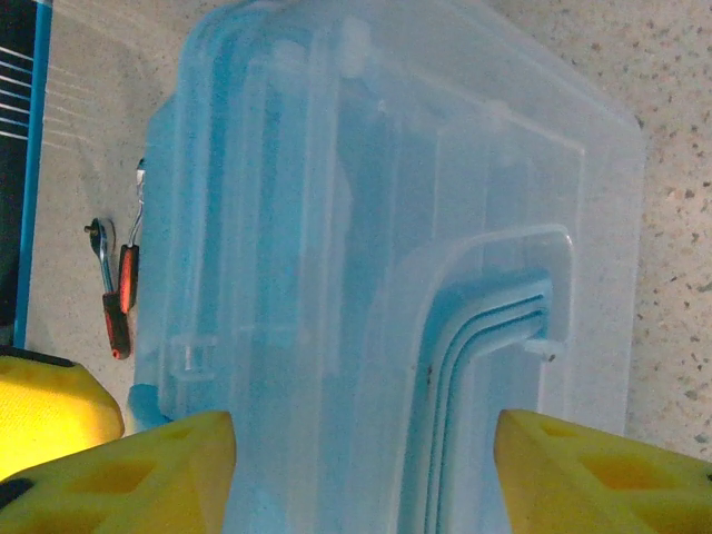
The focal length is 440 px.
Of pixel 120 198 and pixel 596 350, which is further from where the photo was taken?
pixel 120 198

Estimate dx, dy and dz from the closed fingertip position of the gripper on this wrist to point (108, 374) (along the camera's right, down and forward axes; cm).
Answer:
(-26.4, 7.4, 36.2)

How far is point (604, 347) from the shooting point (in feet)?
0.62

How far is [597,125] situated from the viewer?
19.3cm

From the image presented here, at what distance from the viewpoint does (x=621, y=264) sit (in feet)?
0.62

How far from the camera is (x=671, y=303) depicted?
17.9cm

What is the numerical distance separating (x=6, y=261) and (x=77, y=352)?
25.1 centimetres

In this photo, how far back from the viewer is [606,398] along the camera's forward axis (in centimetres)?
18.8

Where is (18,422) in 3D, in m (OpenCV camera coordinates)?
(-0.126, 0.056, 0.161)

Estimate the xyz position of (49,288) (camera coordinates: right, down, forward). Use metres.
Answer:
(-0.392, 0.022, 0.549)

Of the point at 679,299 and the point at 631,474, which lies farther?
the point at 679,299

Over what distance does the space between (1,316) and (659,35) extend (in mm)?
807

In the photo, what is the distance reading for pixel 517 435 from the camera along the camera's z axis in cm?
8.1

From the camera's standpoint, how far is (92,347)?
47.7cm

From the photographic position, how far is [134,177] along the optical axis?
1.411 feet

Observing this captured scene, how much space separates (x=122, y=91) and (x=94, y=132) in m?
0.07

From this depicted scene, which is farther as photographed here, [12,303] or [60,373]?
[12,303]

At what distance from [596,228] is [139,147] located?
1.344ft

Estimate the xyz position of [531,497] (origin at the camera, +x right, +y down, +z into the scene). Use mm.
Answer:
(31, 40, 76)

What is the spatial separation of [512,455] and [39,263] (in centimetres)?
66.4

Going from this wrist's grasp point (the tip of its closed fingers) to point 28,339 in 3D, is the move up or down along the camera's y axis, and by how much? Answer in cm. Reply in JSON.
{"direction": "down", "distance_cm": 5.9}

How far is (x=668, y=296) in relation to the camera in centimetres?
17.9

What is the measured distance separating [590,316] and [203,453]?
172 mm

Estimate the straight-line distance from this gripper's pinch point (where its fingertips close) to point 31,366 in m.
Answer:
0.15

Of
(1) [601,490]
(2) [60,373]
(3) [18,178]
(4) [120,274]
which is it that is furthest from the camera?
(3) [18,178]

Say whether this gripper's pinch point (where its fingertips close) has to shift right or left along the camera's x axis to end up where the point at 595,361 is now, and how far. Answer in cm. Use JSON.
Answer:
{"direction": "right", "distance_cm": 10.2}

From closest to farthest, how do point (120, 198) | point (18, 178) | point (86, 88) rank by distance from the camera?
1. point (120, 198)
2. point (86, 88)
3. point (18, 178)
